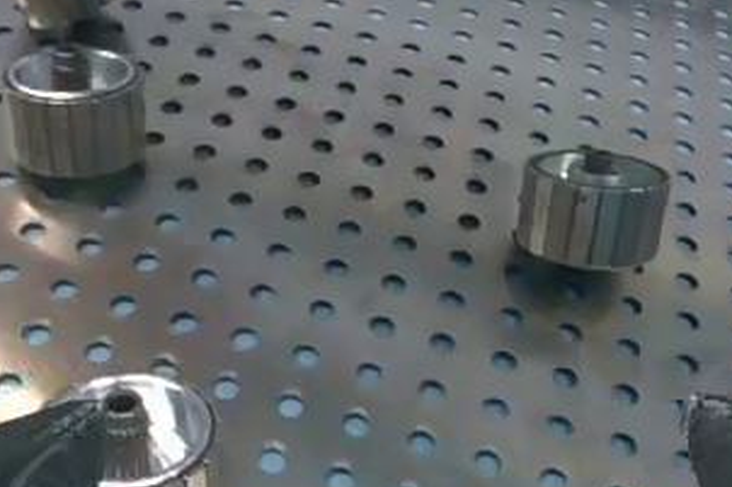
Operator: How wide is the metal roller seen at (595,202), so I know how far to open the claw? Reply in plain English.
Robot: From the image, the width of the metal roller seen at (595,202) is estimated at 35 mm.
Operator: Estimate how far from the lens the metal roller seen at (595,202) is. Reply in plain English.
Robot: Judging by eye, the metal roller seen at (595,202) is 235 mm from the camera.
